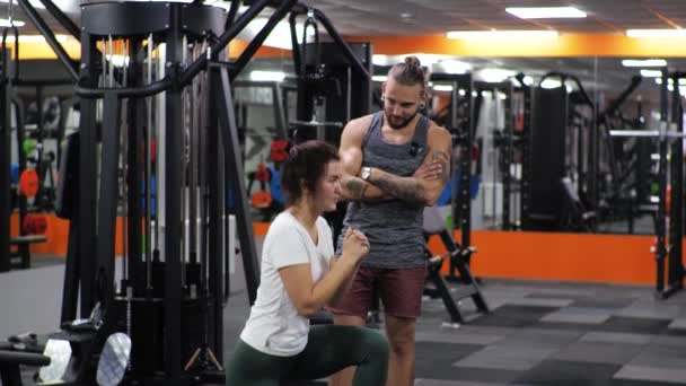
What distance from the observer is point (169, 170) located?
4492 millimetres

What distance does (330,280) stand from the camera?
2.87 metres

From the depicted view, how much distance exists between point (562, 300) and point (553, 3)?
2095 millimetres

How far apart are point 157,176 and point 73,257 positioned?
1.62ft

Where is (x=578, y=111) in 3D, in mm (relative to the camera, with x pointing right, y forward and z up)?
(1958, 9922, 681)

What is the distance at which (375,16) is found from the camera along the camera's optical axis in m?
8.62

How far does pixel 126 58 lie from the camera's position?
4.65m

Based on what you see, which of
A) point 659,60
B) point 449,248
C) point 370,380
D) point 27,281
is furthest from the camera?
point 659,60

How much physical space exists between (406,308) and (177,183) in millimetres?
1294

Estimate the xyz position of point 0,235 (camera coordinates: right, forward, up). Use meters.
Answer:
(-1.89, 6.57, -0.23)

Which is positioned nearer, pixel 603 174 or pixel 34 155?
pixel 34 155

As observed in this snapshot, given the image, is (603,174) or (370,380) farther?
(603,174)

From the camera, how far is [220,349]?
16.1ft

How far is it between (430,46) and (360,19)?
4.61 ft

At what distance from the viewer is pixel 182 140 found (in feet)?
14.9

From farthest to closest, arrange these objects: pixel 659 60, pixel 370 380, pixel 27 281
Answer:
pixel 659 60 → pixel 27 281 → pixel 370 380

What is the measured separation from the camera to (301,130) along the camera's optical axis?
651 centimetres

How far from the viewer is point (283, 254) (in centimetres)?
284

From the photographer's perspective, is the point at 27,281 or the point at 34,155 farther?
the point at 34,155

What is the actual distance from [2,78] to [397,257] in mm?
2630

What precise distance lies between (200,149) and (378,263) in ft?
4.95

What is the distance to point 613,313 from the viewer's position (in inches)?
305

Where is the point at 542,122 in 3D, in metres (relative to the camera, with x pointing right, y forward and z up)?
(1.64, 9.84, 0.58)
